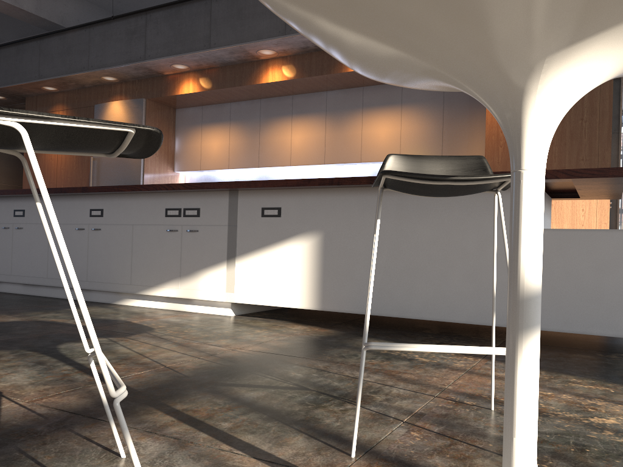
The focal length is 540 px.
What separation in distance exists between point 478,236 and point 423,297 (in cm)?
49

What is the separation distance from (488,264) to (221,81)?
473cm

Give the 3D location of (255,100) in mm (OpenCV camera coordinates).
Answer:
(-1029, -1900, 7043)

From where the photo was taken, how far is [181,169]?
7598mm

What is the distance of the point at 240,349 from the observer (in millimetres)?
2688

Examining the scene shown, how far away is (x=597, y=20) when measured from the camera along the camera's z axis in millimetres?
692

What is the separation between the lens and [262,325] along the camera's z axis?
3.54 m

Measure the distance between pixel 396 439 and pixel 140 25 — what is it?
6550mm

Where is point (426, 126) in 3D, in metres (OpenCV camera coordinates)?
(1.02, -1.32, 5.99)

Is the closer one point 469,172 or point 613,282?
point 469,172

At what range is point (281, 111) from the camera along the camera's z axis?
6861 mm

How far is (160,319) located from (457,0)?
3336 millimetres

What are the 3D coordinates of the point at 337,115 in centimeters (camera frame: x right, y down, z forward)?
(4, -156, 649)

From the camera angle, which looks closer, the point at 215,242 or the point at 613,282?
the point at 613,282

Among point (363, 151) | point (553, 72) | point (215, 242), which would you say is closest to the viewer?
point (553, 72)

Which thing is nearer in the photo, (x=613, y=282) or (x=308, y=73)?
(x=613, y=282)

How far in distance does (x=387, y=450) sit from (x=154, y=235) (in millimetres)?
3280

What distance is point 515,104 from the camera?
0.82 m

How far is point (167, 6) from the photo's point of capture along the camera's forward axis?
6266 millimetres

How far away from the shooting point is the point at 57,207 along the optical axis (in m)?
4.74

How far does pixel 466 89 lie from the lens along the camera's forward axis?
0.88 m

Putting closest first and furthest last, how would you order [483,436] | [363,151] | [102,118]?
[483,436], [363,151], [102,118]

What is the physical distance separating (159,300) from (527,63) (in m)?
3.92
